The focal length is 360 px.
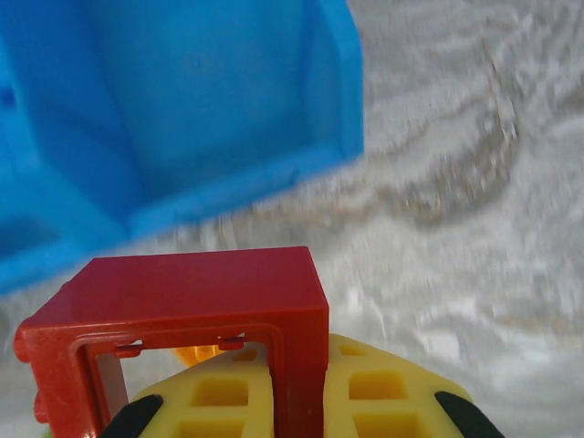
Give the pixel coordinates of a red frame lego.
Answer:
(187,297)

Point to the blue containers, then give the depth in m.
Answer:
(173, 119), 0.256 m

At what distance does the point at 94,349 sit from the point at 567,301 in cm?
30.6

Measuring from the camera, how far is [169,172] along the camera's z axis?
0.25 meters

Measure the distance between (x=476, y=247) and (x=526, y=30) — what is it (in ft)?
0.56

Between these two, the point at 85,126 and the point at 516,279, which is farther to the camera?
the point at 516,279

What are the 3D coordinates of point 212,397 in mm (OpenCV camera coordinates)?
(-16, 36, 71)

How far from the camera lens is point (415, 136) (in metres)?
0.26

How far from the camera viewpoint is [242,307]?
6.9cm

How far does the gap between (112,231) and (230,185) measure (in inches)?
2.60

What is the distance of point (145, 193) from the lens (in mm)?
248

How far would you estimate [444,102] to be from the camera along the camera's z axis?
0.863 ft

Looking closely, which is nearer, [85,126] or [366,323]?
[85,126]

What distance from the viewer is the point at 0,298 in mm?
248

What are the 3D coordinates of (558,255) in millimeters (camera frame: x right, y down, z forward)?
(195, 27, 259)

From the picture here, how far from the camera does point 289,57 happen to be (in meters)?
0.25

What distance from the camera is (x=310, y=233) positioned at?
256 millimetres
